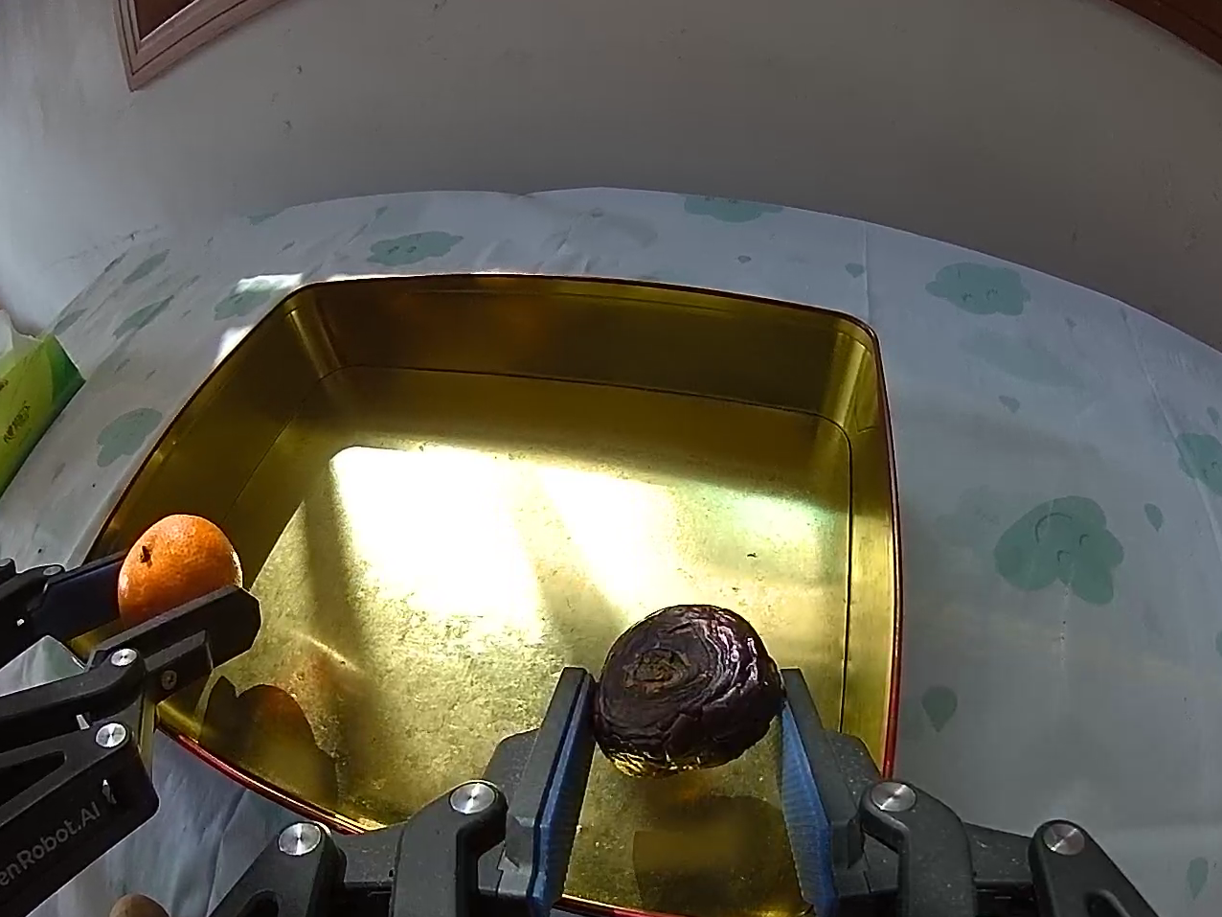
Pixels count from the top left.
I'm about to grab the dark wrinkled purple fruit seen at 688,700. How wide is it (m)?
0.035 m
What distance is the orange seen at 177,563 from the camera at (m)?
0.113 m
